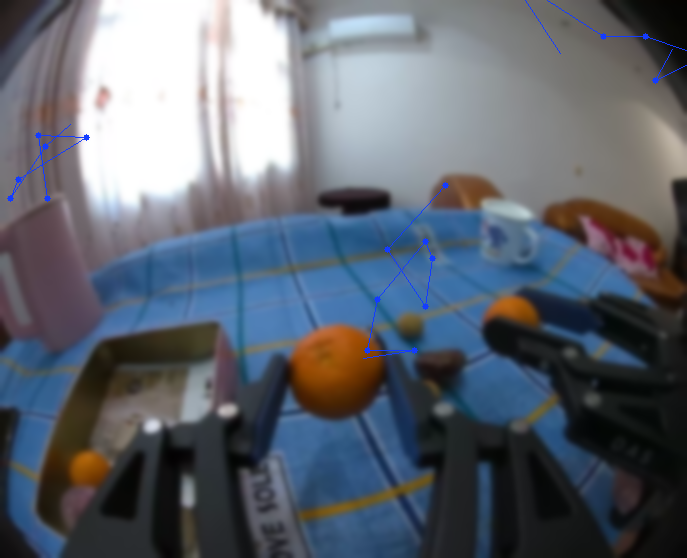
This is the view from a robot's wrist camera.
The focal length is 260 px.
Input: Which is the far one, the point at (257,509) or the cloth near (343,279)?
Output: the cloth near (343,279)
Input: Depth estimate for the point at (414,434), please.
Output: 6.9 cm
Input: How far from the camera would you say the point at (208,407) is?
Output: 17.5 cm
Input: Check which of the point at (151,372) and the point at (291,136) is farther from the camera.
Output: the point at (291,136)
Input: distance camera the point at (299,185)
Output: 215.6 cm
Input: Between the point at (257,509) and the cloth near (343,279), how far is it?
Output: 28.8 cm
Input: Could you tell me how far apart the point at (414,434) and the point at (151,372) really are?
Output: 24.8 cm
